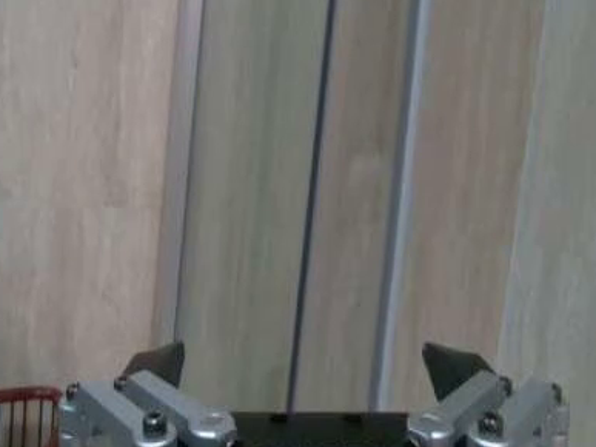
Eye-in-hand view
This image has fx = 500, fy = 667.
> From the camera's point of view, which is nearer: the spot at pixel [354, 53] or the spot at pixel [154, 161]?
the spot at pixel [154, 161]
> Given the spot at pixel [191, 62] and the spot at pixel [430, 167], return the one closer to the camera.
the spot at pixel [191, 62]
> What is the depth value of the spot at pixel [539, 228] (cm)?
approximately 113.3 cm
> What distance separates the spot at pixel [525, 91] from the camera (cm)?
approximately 115.9 cm
> Any idea how far the spot at pixel [539, 228] is from the spot at pixel [191, 62] (cm)?
approximately 81.9 cm
> quick q: the spot at pixel [140, 145] under 200 cm from the cam?
yes
> How far are the spot at pixel [525, 91] and the spot at pixel [140, 145] from each other (cm)?
approximately 87.2 cm
> Compute the norm of the vector from the spot at pixel [354, 53] to the spot at pixel [430, 167]. [cm]
approximately 25.9 cm
